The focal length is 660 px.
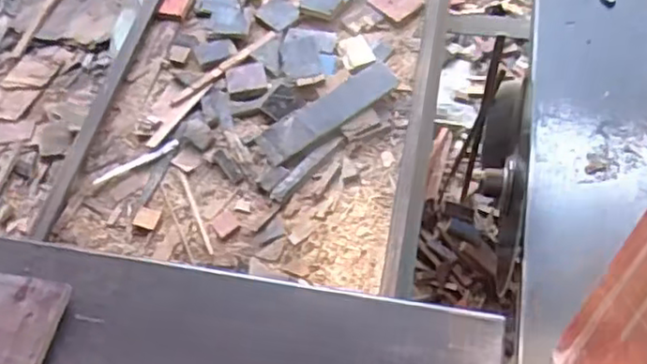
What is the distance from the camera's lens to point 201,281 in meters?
0.741

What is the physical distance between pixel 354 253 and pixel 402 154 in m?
0.160

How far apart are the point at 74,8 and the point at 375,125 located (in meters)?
1.514

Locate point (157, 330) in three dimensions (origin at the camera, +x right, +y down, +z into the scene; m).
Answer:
(-0.184, 0.164, 0.732)

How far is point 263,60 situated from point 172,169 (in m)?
0.231

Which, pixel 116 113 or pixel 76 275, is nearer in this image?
pixel 76 275

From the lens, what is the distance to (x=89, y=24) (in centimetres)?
208.7

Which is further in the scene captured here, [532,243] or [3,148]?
[3,148]

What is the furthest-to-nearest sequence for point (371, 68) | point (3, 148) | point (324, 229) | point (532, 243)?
1. point (3, 148)
2. point (371, 68)
3. point (324, 229)
4. point (532, 243)

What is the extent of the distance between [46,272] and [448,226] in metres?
0.748

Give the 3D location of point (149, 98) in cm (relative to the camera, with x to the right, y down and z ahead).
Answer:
(-27.0, -13.0, 102.7)

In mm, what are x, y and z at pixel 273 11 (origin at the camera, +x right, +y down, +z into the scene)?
(-84, -286, 1113)

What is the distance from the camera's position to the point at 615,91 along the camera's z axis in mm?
888

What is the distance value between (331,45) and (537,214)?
441 mm

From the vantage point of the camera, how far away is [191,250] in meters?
0.879

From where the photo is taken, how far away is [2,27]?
2069mm

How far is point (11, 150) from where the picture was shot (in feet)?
5.750

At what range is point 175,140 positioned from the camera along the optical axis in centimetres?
97.5

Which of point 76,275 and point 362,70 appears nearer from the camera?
point 76,275

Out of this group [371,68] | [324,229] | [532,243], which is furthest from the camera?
[371,68]

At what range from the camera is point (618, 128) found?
33.67 inches

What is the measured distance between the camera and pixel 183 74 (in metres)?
1.055

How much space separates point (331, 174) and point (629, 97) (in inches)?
16.00
